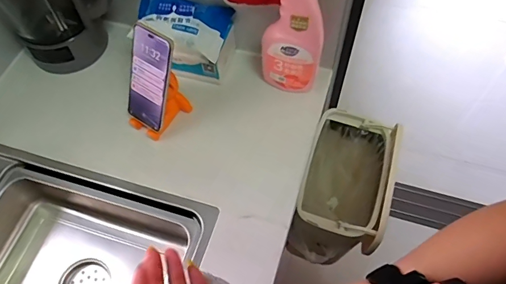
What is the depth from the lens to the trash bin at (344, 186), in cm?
82.0
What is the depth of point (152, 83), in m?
0.624
